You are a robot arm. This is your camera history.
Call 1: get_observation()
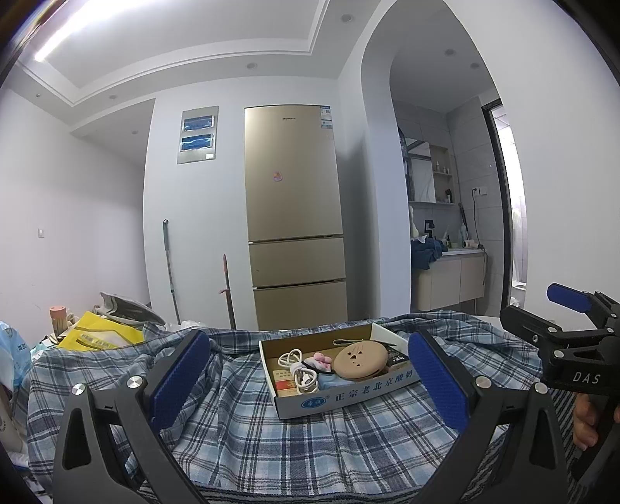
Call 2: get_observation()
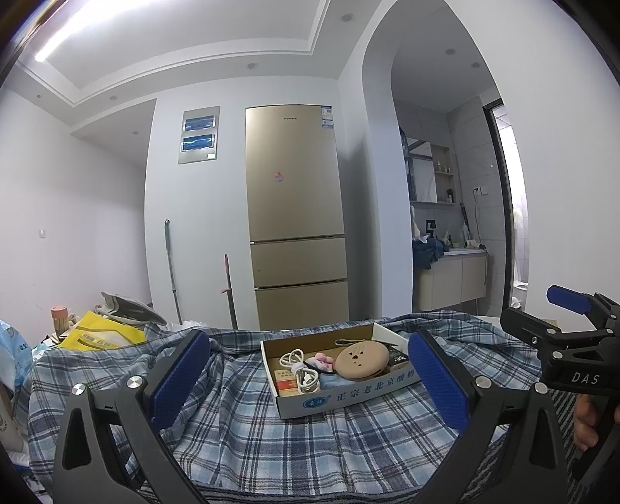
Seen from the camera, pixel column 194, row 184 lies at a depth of 162 cm.
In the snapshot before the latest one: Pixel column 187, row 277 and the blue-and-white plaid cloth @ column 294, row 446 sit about 172 cm from each other.
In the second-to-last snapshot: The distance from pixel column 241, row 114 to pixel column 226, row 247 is 110 cm.
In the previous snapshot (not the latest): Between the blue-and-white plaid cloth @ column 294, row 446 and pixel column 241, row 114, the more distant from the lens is pixel column 241, row 114.
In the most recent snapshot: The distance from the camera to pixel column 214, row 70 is 140 cm.
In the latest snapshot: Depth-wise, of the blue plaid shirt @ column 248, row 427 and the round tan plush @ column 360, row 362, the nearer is the blue plaid shirt.
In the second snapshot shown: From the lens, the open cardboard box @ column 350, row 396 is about 27 cm away.
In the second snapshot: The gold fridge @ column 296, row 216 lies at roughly 127 cm from the camera.
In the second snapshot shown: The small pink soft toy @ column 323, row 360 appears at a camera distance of 34 cm.
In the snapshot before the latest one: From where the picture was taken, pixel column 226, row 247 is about 170 cm away.
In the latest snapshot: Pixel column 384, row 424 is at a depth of 23 cm.
